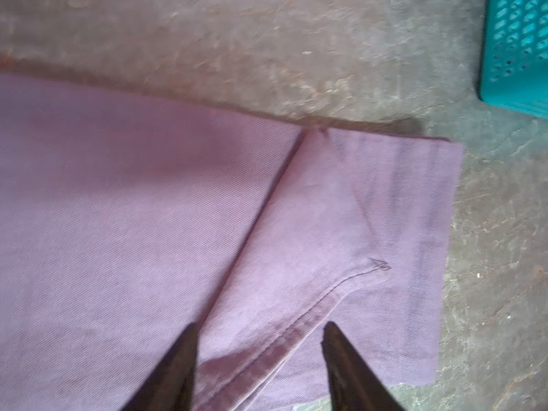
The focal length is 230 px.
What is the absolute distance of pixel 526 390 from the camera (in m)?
0.372

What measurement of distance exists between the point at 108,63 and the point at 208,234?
0.134 m

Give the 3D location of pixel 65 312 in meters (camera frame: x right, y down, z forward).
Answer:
(-0.139, 0.066, 0.146)

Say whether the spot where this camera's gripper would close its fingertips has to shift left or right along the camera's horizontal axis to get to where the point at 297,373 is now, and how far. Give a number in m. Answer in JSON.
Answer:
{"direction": "right", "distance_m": 0.026}

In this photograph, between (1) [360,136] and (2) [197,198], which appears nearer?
(2) [197,198]

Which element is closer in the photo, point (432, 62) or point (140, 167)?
point (140, 167)

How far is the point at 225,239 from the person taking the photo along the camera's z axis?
0.596 ft

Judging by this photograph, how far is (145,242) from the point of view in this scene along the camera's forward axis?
16.3 cm

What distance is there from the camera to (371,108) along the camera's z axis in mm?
236

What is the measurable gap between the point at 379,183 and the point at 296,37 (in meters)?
0.150

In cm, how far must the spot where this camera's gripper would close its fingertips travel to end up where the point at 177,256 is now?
10.2

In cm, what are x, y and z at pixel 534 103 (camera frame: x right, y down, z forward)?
(28.7, -10.5, 27.1)

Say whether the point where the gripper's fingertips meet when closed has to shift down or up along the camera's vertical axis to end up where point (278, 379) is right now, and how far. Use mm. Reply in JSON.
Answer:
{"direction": "down", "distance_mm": 82}

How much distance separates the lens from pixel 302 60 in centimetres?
20.7

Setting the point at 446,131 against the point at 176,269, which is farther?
the point at 446,131

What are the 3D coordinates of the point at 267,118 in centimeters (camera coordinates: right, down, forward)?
(-0.6, -7.0, 19.8)

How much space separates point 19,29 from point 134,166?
0.102 metres

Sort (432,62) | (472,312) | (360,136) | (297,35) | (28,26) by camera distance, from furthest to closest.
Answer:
(472,312) > (432,62) > (360,136) > (297,35) > (28,26)

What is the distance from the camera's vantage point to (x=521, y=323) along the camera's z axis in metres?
0.356

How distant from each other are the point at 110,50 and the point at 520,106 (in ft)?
1.382

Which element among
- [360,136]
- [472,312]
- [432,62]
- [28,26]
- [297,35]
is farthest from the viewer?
[472,312]

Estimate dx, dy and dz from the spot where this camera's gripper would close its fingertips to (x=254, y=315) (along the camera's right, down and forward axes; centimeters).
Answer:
(-1.0, 2.9, 8.4)

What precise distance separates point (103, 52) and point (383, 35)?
0.250 meters

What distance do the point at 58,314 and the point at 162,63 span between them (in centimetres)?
17.8

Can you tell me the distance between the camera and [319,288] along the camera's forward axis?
19.5 cm

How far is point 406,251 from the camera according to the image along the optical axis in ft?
0.840

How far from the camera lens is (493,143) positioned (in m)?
0.306
